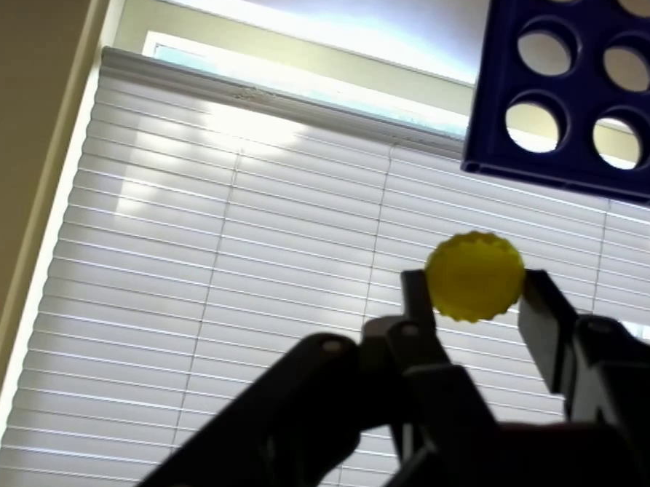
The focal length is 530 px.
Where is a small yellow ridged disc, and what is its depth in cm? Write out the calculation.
Position in the image: (473, 269)
Edge pixels: (467, 233), (484, 319)
Size in pixels = √((484 - 467)² + (319 - 233)²) = 88 px
Actual size ≈ 2.6 cm
Distance from the camera = focal length · actual size / size in pixels = 530 · 2.6 / 88 = 15.7 cm
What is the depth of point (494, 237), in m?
0.160
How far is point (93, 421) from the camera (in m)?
0.608
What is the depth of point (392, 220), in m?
0.705
